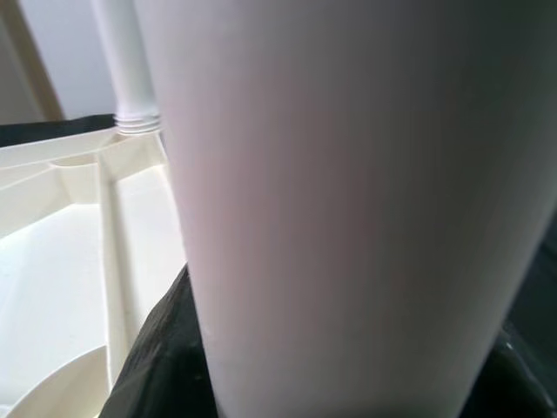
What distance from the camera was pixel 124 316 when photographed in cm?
18.5

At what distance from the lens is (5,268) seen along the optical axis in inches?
10.00

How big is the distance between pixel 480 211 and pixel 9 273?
30.1 centimetres

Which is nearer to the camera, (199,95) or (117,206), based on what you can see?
(199,95)

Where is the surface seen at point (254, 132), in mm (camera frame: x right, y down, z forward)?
(-3, -9, 42)

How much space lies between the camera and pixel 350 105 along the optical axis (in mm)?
38

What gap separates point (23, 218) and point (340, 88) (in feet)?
1.090

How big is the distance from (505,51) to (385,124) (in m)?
0.014

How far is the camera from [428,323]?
0.175 feet

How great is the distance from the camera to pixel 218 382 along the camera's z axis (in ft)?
0.197

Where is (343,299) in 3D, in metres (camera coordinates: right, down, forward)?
(0.009, 0.013, 0.050)

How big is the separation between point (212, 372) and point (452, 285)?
1.63 inches

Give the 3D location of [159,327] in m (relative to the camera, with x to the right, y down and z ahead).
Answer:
(-0.021, 0.021, 0.061)

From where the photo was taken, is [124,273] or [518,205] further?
[124,273]

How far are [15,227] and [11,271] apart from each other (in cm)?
5.1

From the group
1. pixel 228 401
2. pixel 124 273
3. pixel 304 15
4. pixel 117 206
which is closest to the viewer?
pixel 304 15

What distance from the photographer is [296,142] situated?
0.134ft

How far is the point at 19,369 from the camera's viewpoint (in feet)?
0.551

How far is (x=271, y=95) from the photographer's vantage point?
1.55 inches

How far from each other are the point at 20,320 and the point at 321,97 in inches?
9.36

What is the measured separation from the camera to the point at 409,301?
0.166 feet

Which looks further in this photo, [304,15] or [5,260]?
[5,260]

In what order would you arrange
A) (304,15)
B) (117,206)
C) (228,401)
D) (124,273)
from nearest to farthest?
(304,15)
(228,401)
(124,273)
(117,206)
